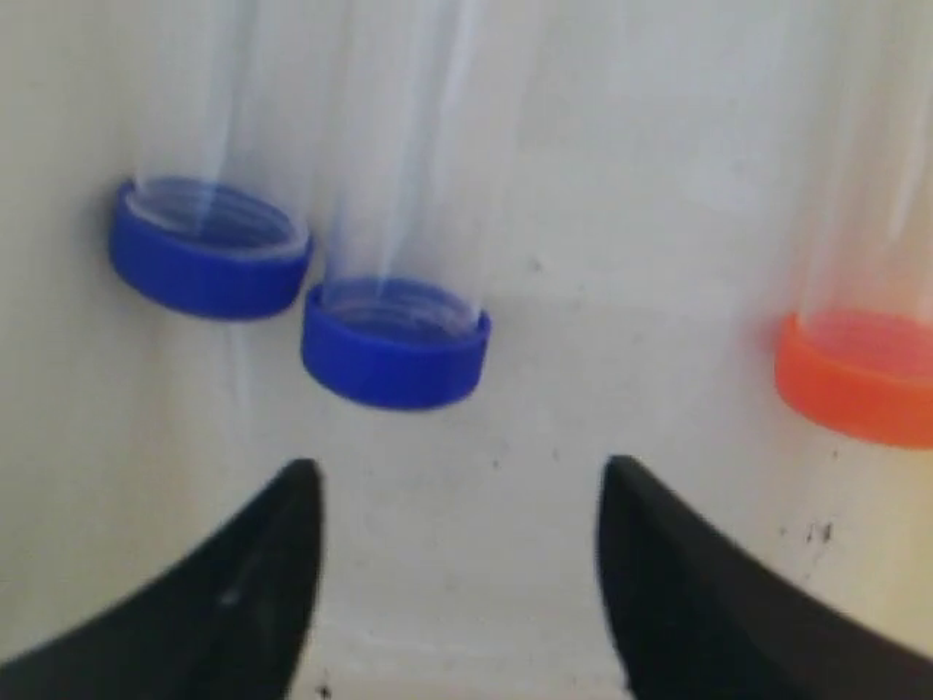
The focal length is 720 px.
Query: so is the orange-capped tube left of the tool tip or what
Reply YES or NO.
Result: NO.
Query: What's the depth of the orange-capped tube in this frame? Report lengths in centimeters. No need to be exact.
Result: Close to 12 cm.
